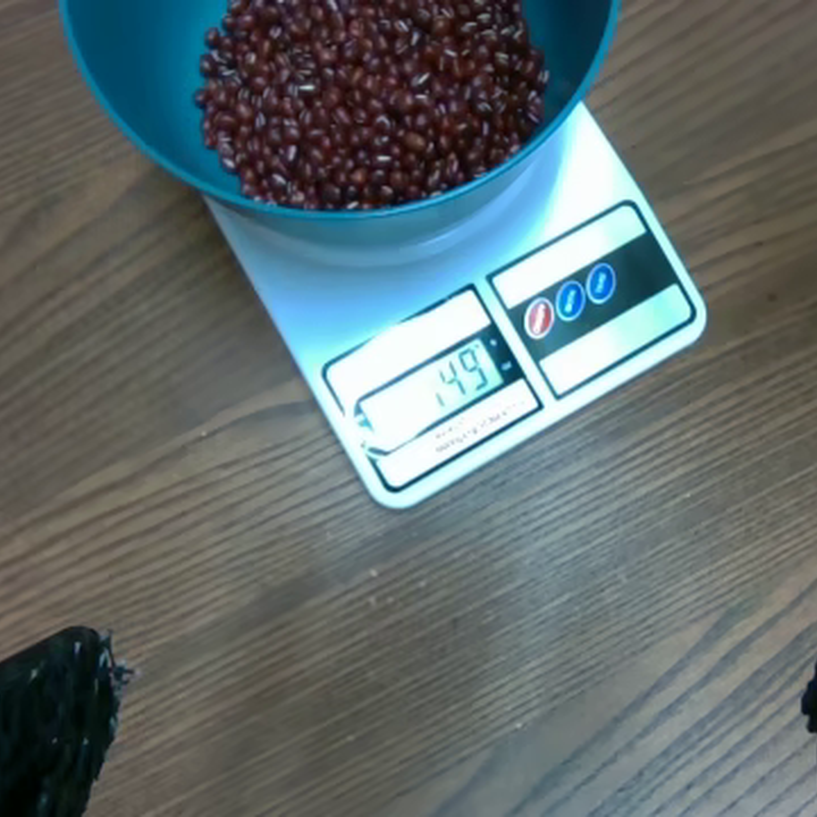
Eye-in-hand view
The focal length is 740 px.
Is the arm lined up on the white scale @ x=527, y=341, give or take 0.9 inches? Reply YES or NO.
=> NO
How far does the arm still need to advance before the fingertips are even with the white scale, in inches? Tell me briefly.
=> 7.9 inches from the fingertips.
fingertips—the blue bowl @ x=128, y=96 distance, in inches? Tell me briefly.
=> About 8.4 inches from the blue bowl.
